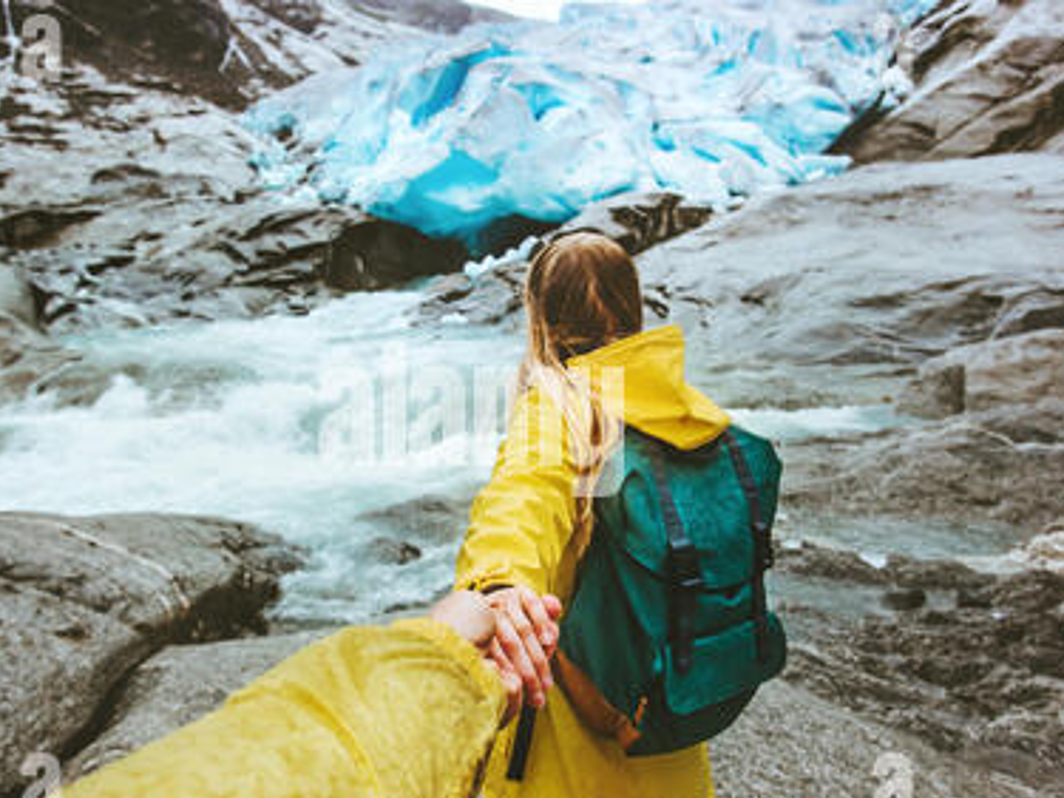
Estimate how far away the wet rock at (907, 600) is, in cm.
269.2
